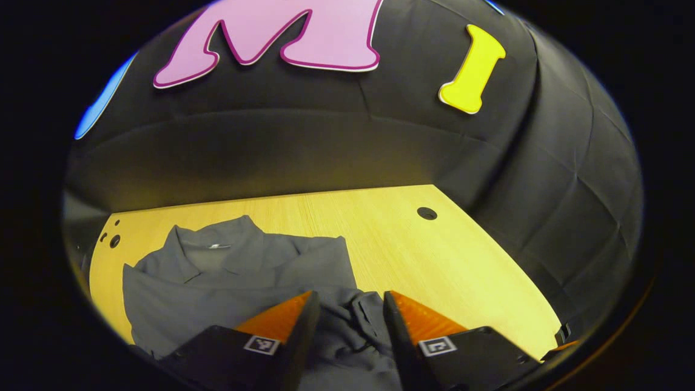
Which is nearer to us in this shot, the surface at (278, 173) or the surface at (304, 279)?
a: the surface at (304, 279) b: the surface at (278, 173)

a

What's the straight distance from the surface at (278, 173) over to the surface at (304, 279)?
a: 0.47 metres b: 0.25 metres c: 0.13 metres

b

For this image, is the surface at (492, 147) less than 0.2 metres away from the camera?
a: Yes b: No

b

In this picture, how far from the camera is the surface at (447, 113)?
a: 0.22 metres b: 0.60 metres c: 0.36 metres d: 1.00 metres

c

